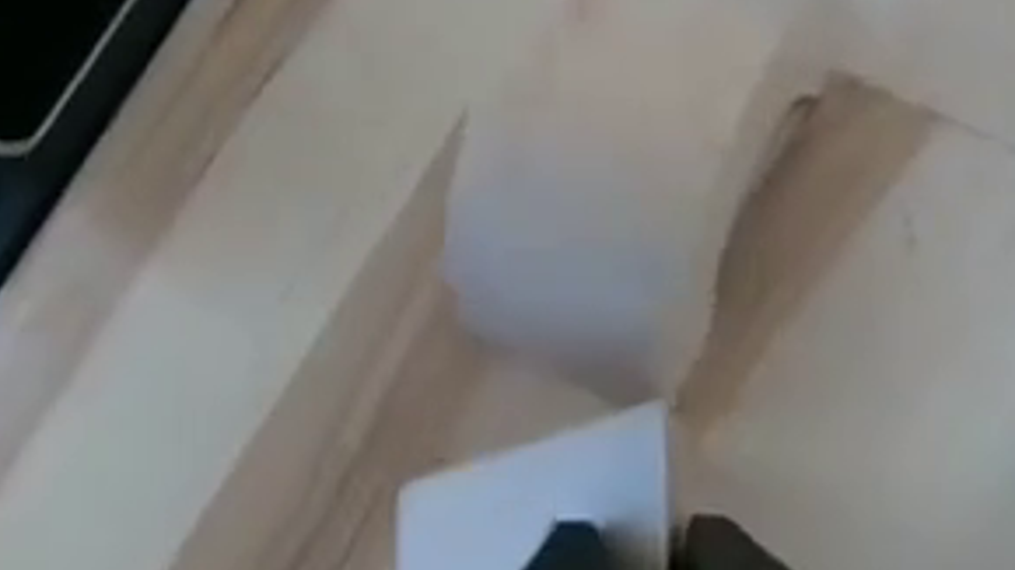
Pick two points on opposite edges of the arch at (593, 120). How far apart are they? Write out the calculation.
Real size ≈ 3.1 cm
Endpoints: (510, 74), (744, 206)
Size in pixels = √((744 - 510)² + (206 - 74)²) = 269 px
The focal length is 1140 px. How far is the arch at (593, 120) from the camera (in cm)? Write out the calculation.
Depth = focal length × real size / size in pixels = 1140 × 3.1 / 269 = 13.1 cm
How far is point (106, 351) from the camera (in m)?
0.173
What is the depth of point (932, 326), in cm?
13.5
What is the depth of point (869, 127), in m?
0.144
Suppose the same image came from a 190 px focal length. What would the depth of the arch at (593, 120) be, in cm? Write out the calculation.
Depth = focal length × real size / size in pixels = 190 × 3.1 / 269 = 2.2 cm
